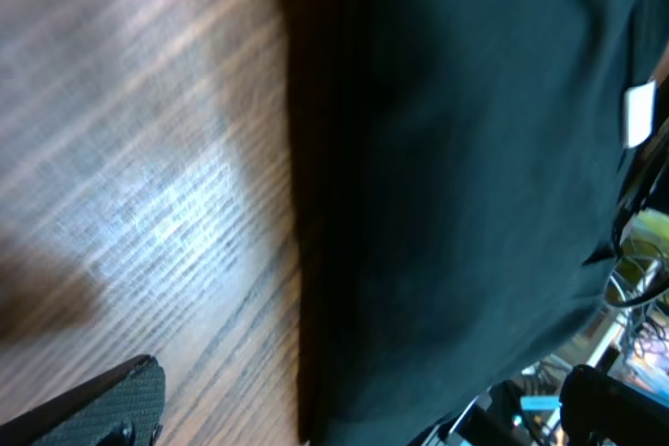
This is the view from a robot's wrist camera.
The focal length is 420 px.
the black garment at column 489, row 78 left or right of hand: Right.
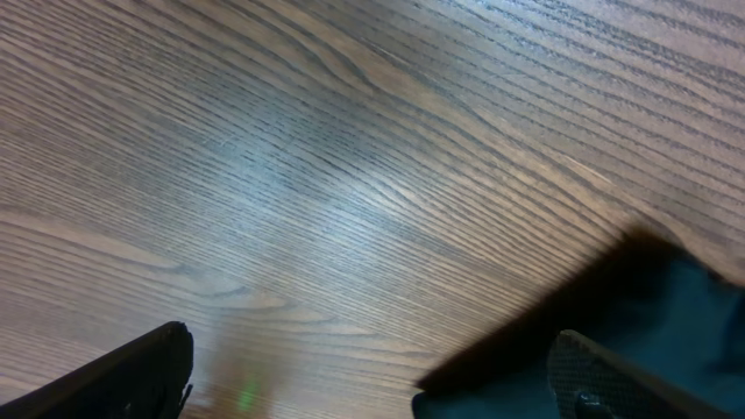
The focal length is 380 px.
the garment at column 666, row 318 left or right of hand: Right.
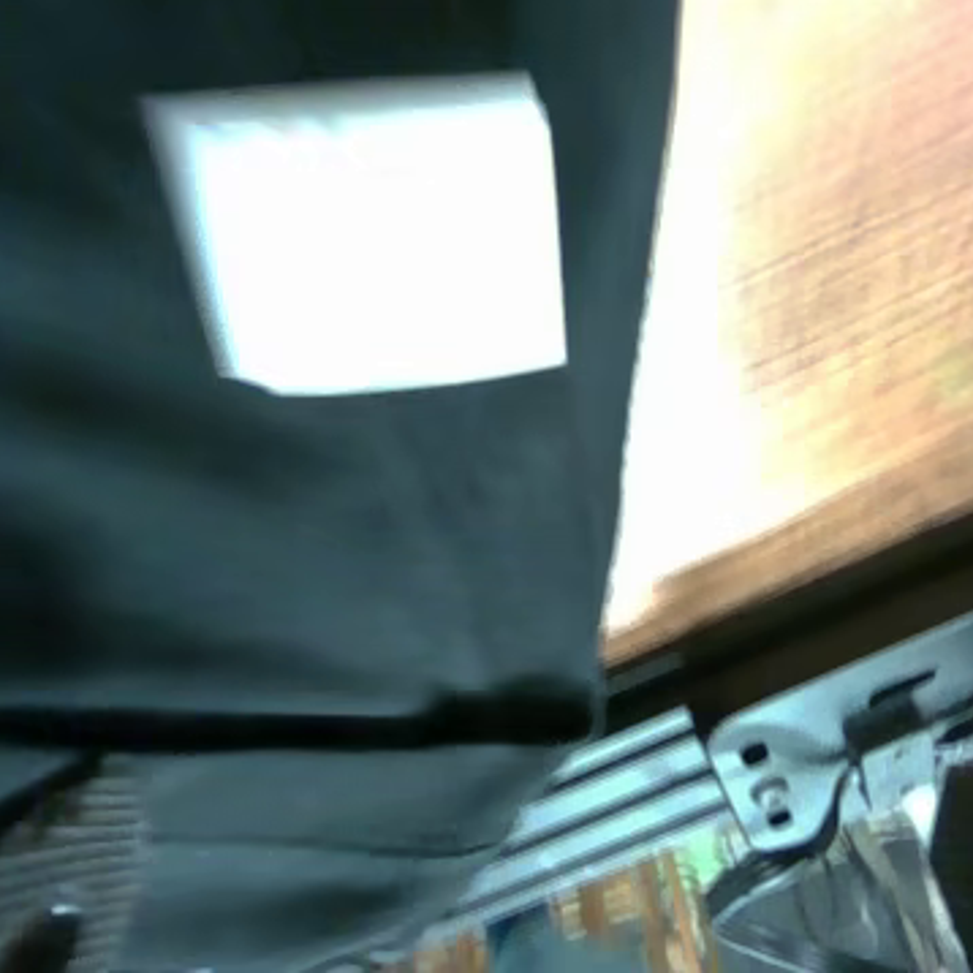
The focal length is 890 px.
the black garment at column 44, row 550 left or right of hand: Left.
